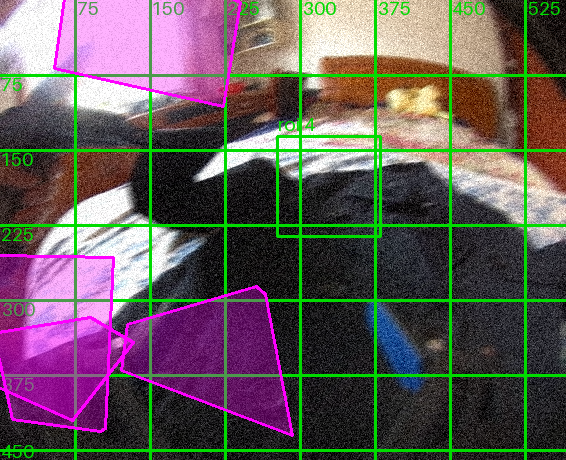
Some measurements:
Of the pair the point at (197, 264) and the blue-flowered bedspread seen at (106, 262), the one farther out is the blue-flowered bedspread seen at (106, 262).
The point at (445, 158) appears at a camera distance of 0.530 metres.
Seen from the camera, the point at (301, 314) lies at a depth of 0.164 metres.
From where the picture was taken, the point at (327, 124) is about 0.994 metres away.
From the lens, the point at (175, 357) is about 0.128 metres away.
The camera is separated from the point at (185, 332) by 0.148 metres.
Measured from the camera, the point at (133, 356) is 0.059 metres away.
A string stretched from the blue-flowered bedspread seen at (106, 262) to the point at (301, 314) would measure 0.283 metres.
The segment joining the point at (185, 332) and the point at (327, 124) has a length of 1.110 metres.
